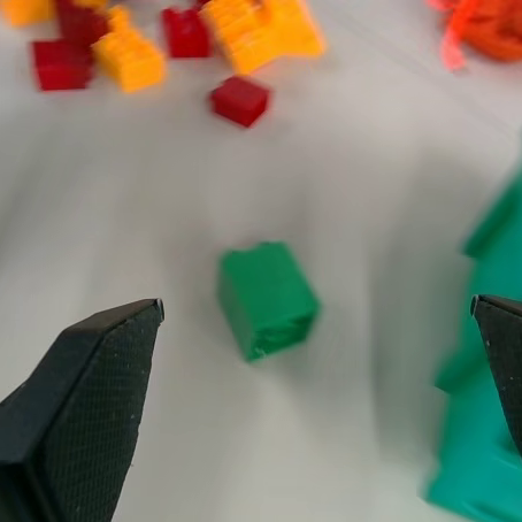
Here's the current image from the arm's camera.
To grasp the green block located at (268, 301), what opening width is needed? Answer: My estimate is 1.6 in.
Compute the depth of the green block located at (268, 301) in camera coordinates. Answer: I'd estimate 7.6 in.
